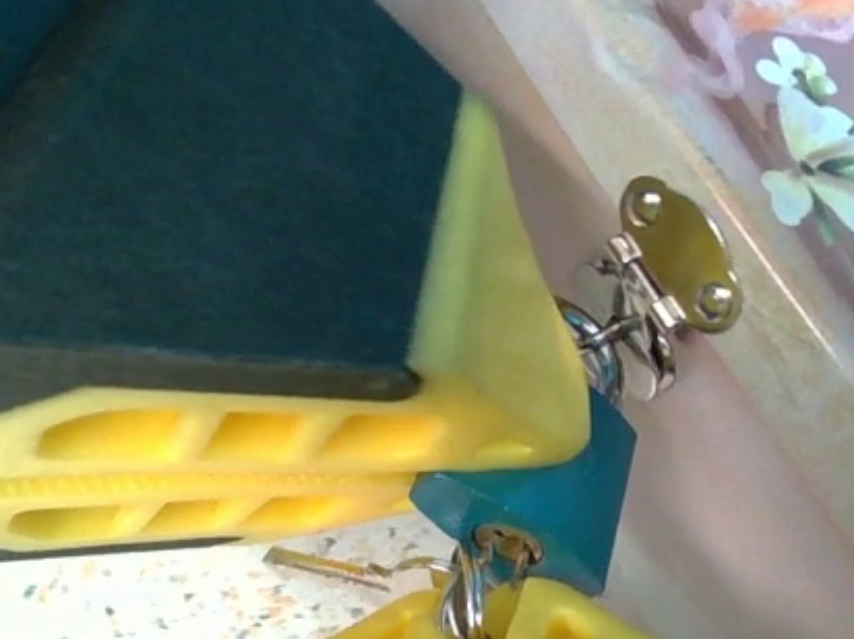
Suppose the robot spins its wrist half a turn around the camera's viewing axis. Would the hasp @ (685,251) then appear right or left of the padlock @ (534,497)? Left.
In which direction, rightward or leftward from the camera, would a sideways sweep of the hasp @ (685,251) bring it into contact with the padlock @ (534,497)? Leftward.
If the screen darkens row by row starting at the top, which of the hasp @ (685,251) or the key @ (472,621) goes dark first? The hasp.
